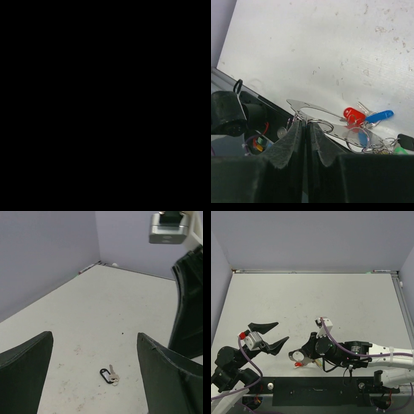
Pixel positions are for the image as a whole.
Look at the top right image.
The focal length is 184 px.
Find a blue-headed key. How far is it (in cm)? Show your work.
Location: (380, 115)
Opposite edges: (366, 121), (393, 112)
Size in pixels = √((393 − 366)² + (121 − 112)²) = 28 px
True size ≈ 4.8 cm
Distance from the camera = focal length × true size ÷ size in pixels = 184 × 4.8 ÷ 28 = 31.5 cm
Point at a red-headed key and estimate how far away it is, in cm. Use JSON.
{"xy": [354, 114], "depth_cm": 33.6}
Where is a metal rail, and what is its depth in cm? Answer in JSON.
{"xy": [222, 78], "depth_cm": 57.7}
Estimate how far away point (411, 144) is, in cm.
29.1
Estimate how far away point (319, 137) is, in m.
0.103
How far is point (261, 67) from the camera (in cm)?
49.2
